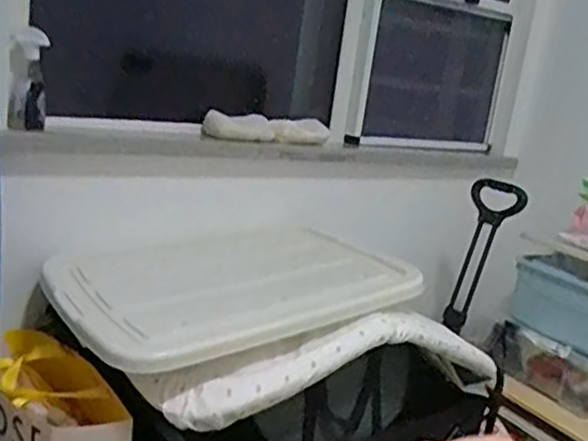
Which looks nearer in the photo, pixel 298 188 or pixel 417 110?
pixel 298 188

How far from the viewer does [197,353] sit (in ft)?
3.59

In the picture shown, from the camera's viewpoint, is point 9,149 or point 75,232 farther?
point 75,232

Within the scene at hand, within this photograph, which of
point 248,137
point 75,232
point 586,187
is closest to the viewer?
point 75,232

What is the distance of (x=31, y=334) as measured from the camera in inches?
50.85

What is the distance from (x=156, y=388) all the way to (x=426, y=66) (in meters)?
1.27

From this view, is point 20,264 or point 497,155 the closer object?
point 20,264

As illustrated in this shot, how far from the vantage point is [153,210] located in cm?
144.5

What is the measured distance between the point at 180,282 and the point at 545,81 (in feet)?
4.48

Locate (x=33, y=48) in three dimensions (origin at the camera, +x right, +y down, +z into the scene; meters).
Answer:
(-0.498, -0.328, 1.293)

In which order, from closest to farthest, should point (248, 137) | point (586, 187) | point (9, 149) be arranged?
point (9, 149), point (248, 137), point (586, 187)

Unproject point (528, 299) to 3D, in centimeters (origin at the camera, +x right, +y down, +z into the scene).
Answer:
(62.4, 20.9, 181.4)

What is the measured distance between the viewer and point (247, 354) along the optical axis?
1.12 meters

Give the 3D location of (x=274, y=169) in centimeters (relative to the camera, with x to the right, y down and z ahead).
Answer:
(-4.5, -11.9, 160.2)

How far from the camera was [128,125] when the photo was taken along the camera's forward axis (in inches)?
53.77

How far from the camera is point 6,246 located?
121.8 cm

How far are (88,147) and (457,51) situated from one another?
116.8cm

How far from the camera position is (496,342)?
1.79 metres

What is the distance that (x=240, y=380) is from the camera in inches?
43.32

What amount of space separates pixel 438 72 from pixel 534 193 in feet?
1.54

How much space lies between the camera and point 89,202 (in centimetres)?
134.4

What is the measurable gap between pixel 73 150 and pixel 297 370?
58.4cm

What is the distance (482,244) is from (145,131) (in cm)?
89.7
